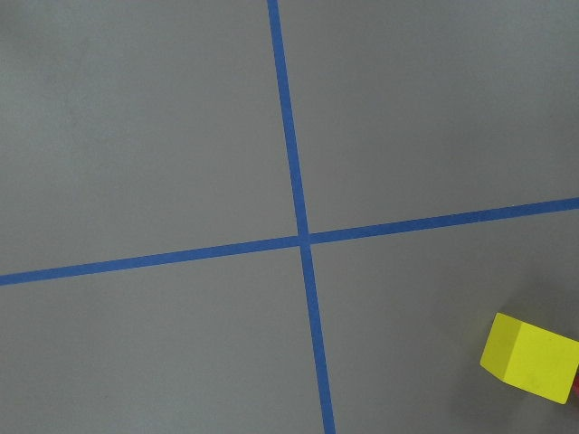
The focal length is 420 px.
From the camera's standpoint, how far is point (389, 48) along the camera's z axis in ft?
1.30

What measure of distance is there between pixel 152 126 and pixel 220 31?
4.51 inches

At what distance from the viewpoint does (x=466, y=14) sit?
1.288 feet

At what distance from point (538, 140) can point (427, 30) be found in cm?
14.5

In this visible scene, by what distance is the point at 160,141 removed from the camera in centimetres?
41.1

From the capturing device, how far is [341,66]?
1.312 ft

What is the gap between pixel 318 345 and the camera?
38.7cm

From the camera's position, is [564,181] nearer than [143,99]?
Yes

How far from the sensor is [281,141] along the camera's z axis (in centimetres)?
40.1

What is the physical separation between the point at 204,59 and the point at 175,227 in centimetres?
16.7

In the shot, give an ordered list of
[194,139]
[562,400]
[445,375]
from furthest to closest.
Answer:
[194,139] > [445,375] > [562,400]

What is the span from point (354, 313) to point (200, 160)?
8.09 inches

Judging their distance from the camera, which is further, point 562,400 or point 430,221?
point 430,221

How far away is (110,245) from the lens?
1.343 ft

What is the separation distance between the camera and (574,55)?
1.254 feet

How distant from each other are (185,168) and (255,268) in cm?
11.8

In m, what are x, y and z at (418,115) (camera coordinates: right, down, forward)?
(0.120, -0.097, 0.391)

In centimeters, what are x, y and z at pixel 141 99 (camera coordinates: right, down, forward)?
(-14.6, -11.9, 41.5)

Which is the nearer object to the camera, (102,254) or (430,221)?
(430,221)

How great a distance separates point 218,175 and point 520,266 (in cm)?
28.9

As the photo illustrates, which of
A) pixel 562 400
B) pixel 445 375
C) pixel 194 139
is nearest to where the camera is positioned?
pixel 562 400

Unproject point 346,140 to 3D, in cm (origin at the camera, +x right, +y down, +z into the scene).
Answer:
(5.3, -7.4, 39.6)

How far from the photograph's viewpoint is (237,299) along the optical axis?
15.58 inches
